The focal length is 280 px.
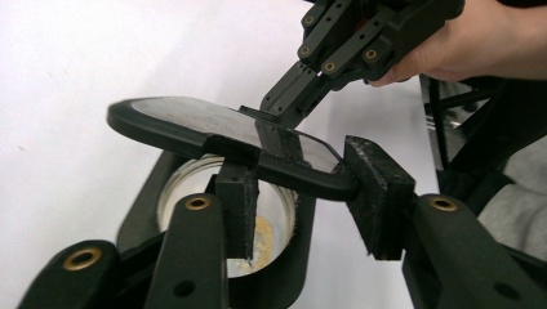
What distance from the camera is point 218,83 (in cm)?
27.1

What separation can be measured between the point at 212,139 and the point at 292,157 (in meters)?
0.03

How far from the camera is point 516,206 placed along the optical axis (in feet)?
0.94

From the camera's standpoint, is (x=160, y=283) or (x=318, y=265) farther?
(x=318, y=265)

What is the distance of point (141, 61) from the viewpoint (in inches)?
10.45

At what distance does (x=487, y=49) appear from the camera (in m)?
0.19

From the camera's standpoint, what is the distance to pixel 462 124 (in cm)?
128.6

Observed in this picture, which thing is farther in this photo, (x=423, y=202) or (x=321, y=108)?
(x=321, y=108)

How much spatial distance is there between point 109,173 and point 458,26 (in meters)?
0.25

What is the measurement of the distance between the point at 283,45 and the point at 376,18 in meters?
0.18

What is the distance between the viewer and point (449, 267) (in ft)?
0.17

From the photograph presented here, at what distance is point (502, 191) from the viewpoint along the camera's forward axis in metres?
0.30

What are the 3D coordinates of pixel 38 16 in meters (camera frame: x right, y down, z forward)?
(-0.228, -0.135, 0.270)

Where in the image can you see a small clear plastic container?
[181, 189]

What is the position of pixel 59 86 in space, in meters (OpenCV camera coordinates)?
(-0.177, -0.056, 0.230)

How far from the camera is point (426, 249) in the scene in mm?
65

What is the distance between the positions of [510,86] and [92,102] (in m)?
0.45
